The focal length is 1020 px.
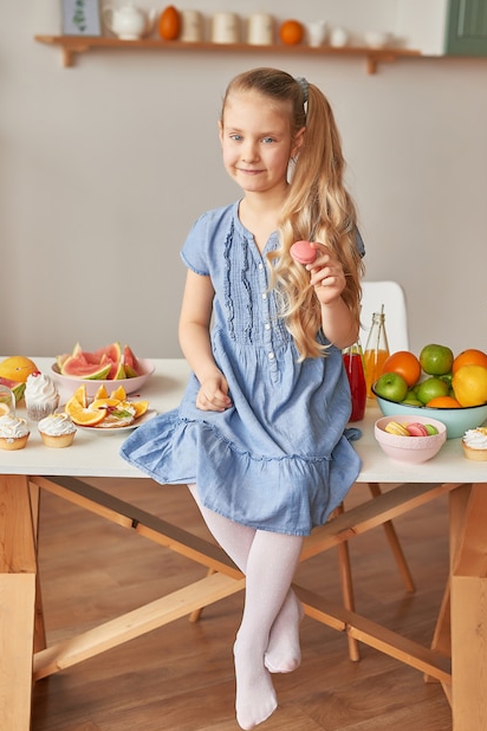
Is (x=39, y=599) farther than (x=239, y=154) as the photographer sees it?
Yes

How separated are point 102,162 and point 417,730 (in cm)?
304

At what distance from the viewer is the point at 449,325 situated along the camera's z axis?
207 inches

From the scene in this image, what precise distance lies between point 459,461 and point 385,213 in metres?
3.04

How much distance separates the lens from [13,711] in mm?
2351

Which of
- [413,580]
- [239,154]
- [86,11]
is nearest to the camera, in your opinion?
[239,154]

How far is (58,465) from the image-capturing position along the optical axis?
210 centimetres

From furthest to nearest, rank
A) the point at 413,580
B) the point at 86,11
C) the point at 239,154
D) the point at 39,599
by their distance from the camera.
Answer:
the point at 86,11, the point at 413,580, the point at 39,599, the point at 239,154

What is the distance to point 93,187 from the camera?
15.6 feet

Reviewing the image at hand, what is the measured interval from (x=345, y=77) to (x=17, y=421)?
320 cm

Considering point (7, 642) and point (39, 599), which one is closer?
point (7, 642)

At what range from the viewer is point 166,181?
15.8 feet

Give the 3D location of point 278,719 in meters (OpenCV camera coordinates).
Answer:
(0.09, 0.91, 2.63)

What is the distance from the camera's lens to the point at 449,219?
5.14 m

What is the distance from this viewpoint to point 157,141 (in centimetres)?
475

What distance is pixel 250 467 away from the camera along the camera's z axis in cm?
216

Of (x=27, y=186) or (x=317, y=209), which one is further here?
(x=27, y=186)

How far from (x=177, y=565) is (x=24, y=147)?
84.6 inches

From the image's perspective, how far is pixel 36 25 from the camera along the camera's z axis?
14.8 ft

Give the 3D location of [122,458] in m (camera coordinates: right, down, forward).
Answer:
(-0.26, 0.20, 2.15)

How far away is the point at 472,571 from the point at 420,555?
1.36m

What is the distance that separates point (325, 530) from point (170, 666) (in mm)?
772

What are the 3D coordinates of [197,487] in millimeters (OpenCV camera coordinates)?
(-94, 253, 2109)
